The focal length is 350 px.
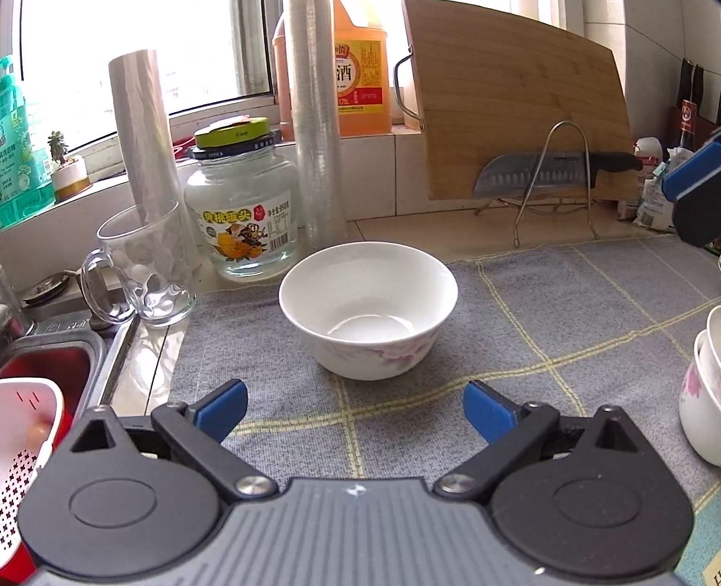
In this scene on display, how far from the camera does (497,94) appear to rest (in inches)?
12.59

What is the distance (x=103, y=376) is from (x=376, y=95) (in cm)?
39.8

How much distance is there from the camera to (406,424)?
0.19 m

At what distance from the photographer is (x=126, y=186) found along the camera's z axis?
336mm

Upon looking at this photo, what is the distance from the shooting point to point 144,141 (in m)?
0.26

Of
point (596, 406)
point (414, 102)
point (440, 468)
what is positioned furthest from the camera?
point (414, 102)

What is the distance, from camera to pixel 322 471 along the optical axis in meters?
0.17

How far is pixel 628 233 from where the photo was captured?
15.73 inches

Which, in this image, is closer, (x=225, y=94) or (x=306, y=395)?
(x=306, y=395)

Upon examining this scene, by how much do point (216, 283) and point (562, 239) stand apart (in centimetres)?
40.4

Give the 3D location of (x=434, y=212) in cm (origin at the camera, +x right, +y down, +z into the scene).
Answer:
(10.0, -10.8, 44.9)

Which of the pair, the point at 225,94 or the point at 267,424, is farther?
the point at 225,94

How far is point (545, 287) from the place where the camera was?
0.29 m

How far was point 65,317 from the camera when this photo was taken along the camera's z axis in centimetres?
29.8

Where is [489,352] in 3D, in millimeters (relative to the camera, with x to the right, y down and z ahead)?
(91, 42, 230)

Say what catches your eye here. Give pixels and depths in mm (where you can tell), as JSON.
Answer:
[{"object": "grey checked mat", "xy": [569, 314], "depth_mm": 261}, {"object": "glass jar", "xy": [241, 212]}, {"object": "single white bowl", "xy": [368, 309], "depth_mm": 264}]

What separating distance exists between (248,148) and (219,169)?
31 millimetres

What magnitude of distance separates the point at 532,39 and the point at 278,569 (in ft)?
1.67
